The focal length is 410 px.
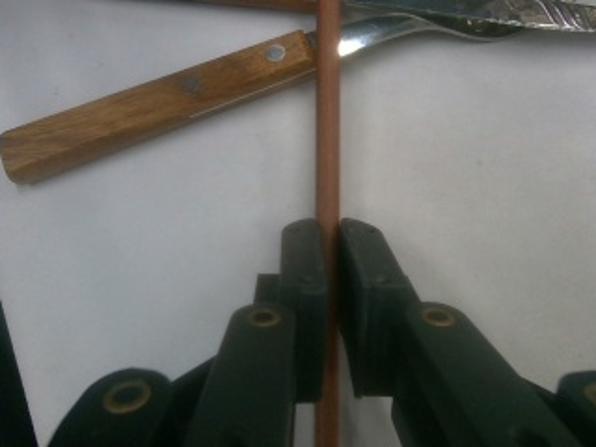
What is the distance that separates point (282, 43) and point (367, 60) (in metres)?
0.029

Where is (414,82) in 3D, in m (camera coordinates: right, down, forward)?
(0.036, -0.044, 0.127)

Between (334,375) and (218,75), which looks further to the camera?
(218,75)

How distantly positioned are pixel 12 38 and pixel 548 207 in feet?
0.602

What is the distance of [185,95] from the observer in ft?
0.385

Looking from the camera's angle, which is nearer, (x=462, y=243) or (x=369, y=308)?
(x=369, y=308)

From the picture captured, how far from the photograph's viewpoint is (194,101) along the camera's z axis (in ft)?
0.385

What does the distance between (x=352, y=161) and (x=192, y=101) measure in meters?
0.050

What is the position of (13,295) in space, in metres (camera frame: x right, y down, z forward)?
(-0.083, 0.021, 0.116)

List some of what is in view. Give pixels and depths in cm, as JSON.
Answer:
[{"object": "chopstick", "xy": [328, 121], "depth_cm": 10.4}]

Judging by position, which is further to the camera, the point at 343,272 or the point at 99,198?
the point at 99,198

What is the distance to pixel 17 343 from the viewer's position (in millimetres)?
112

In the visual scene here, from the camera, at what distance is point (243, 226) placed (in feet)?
0.386

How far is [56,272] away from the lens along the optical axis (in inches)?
4.61

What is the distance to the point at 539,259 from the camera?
11.1cm

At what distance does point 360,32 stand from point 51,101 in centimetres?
10.3

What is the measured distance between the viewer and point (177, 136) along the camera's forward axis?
126 millimetres

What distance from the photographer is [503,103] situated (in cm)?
12.3
